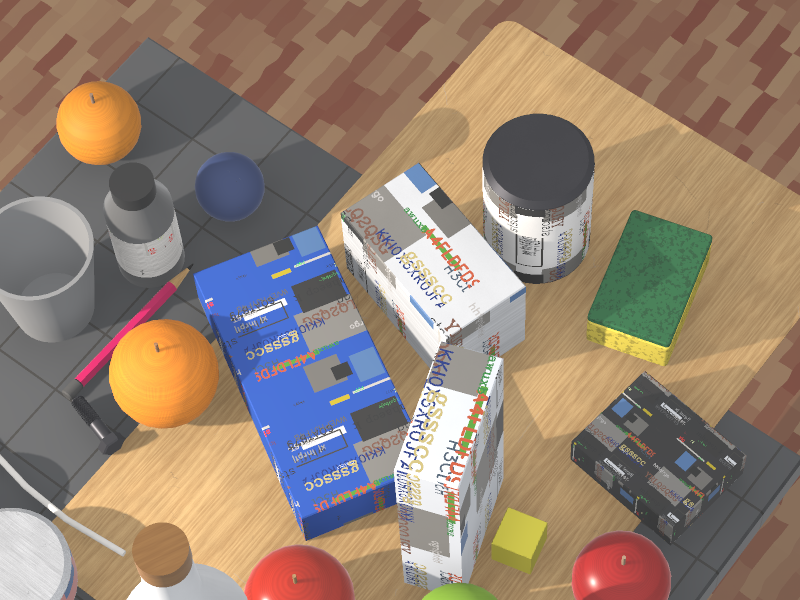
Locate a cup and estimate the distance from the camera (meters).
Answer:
(45, 265), 1.688 meters

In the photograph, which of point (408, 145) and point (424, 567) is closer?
point (424, 567)

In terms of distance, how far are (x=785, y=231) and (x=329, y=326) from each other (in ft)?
1.078

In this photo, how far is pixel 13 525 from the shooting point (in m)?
1.573

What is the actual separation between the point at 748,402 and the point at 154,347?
103.7 cm

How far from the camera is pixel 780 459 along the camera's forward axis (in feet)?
5.296

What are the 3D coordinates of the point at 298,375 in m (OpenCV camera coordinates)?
(-0.067, 0.050, 1.612)

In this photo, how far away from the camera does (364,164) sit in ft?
8.657

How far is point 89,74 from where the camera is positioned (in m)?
2.707

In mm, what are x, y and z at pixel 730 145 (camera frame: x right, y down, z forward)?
(357, -167, 2633)

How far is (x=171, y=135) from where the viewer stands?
175.0 cm

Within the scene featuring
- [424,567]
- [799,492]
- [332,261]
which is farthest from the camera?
[799,492]

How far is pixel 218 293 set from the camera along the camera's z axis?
5.390 feet

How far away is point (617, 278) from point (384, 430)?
0.192 meters

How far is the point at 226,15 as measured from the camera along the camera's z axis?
2.737 meters

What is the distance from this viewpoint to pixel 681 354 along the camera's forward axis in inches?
65.02

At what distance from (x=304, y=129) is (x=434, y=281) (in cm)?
108.8

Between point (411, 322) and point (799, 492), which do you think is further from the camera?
point (799, 492)
